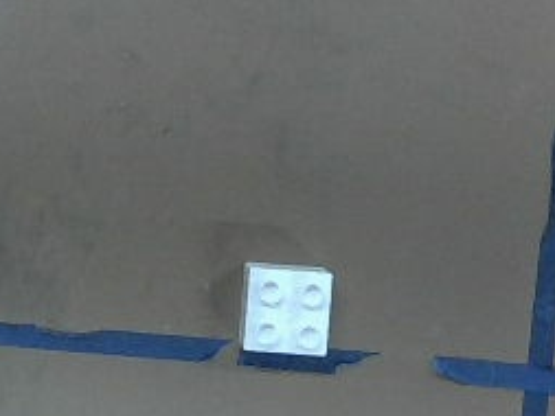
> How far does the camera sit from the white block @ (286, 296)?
38.6cm
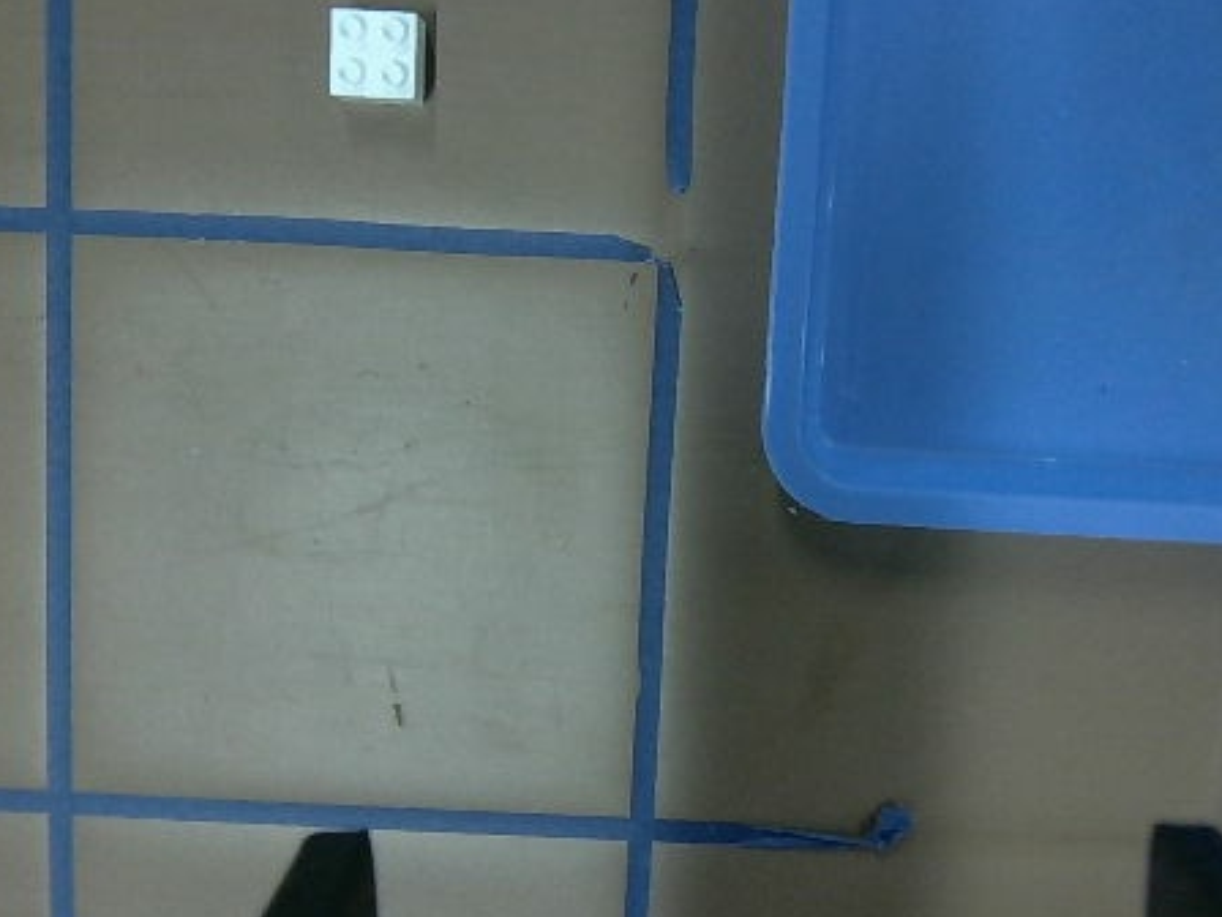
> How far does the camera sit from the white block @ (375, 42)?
47.2cm
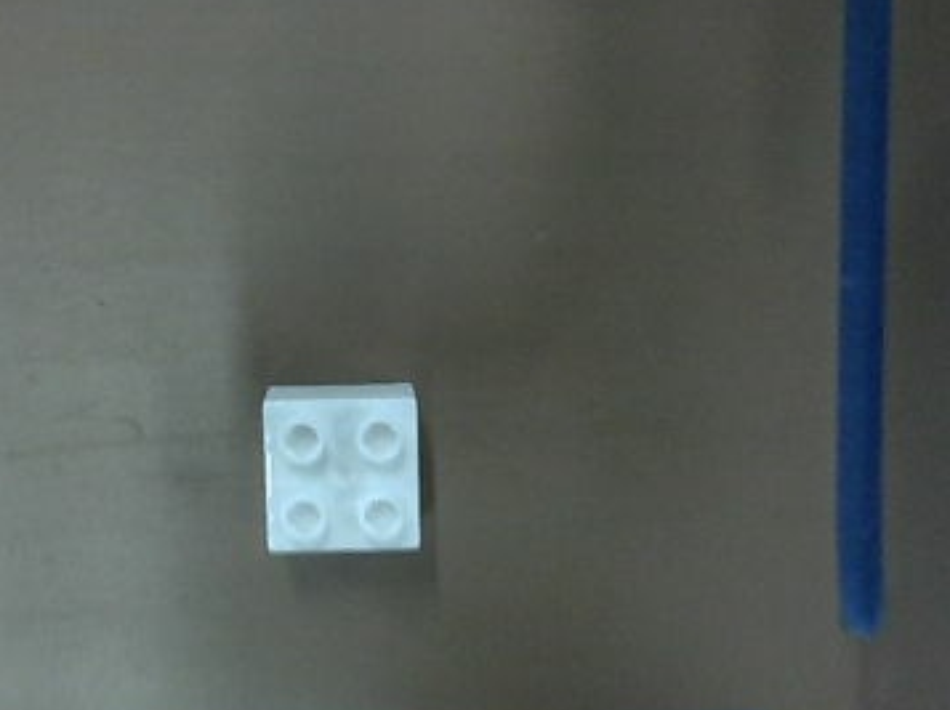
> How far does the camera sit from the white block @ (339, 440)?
25.5cm
